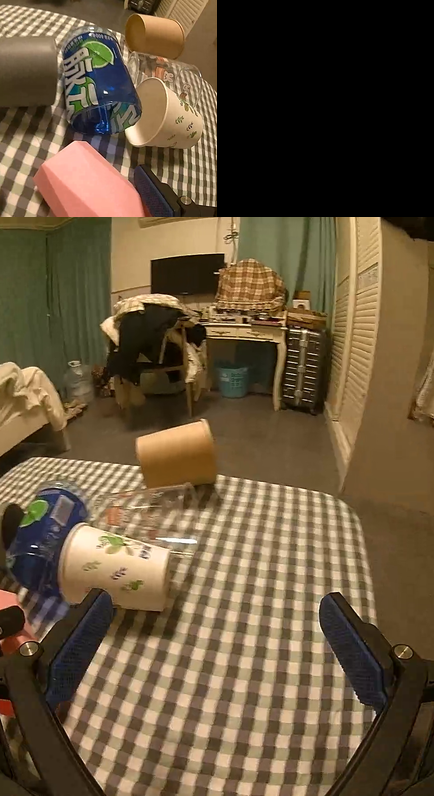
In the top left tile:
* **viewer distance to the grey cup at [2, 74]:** 0.108 metres.
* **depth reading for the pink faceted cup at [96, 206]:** 0.086 metres.
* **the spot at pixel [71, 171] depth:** 0.095 metres.
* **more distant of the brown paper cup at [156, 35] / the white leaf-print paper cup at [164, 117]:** The brown paper cup.
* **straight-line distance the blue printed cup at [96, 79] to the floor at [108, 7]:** 2.008 metres.
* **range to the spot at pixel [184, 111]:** 0.157 metres.
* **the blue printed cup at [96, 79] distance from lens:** 0.128 metres.
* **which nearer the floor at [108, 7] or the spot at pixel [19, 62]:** The spot at pixel [19, 62].
